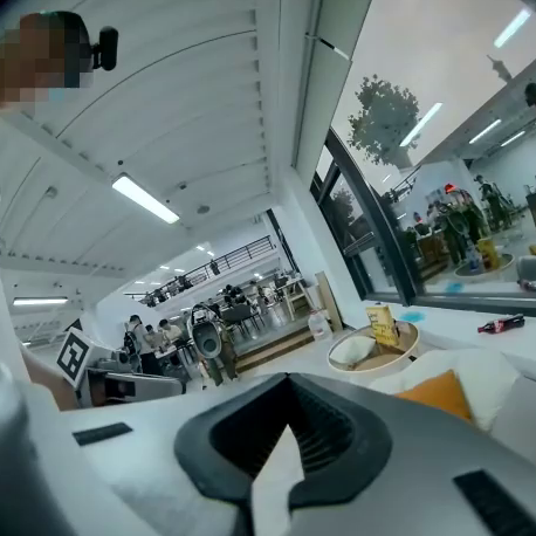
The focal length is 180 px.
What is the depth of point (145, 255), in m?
3.035
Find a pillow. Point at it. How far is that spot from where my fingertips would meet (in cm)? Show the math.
Where the fingertips would meet: at (280, 369), depth ≈ 10.7 cm
Pillow: at (352, 350), depth ≈ 92.4 cm
Forward = object depth - fingertip depth = 92.4 - 10.7 = 81.7 cm
Right of the fingertips ≈ 34.7 cm
Down from the fingertips ≈ 30.5 cm
Straight-line distance = sqrt(forward^2 + right^2 + down^2) = sqrt(81.7^2 + 34.7^2 + 30.5^2) = 93.9 cm
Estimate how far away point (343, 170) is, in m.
1.412
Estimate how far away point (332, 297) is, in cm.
272.0
